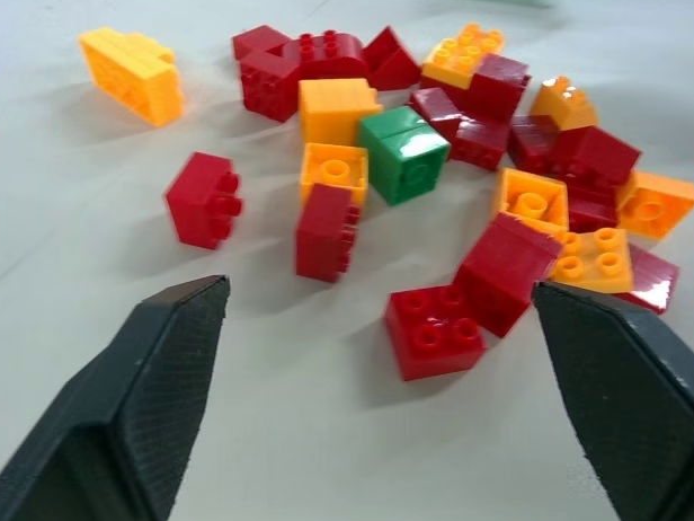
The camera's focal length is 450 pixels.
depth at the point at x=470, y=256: 18.0 cm.
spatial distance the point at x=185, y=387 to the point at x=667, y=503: 7.6 cm.
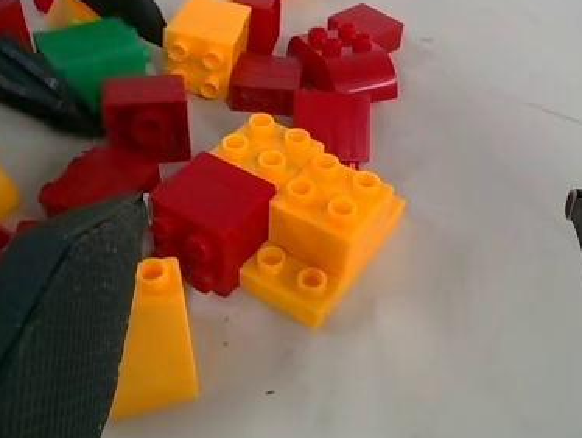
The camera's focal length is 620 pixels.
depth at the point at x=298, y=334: 20.3 cm.
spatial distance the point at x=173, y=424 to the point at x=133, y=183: 8.5 cm.
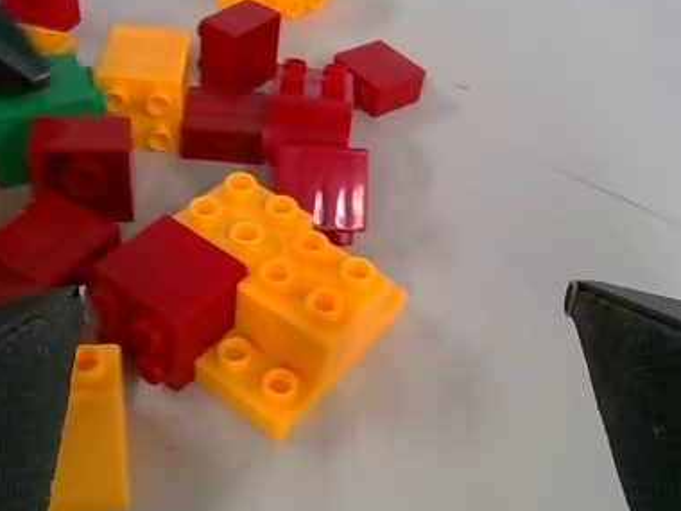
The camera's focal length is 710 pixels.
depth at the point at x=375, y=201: 26.8 cm.
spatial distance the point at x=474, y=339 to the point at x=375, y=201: 6.9 cm.
